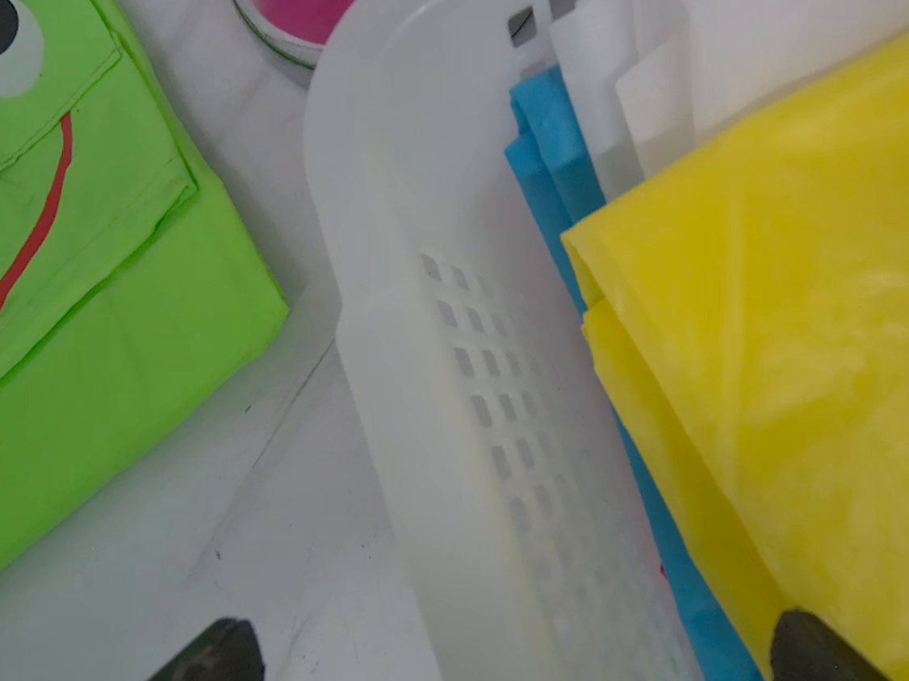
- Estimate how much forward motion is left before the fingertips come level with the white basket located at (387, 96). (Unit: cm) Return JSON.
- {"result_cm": 6.7}
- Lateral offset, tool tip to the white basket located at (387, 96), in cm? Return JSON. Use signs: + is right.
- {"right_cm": -2.3}
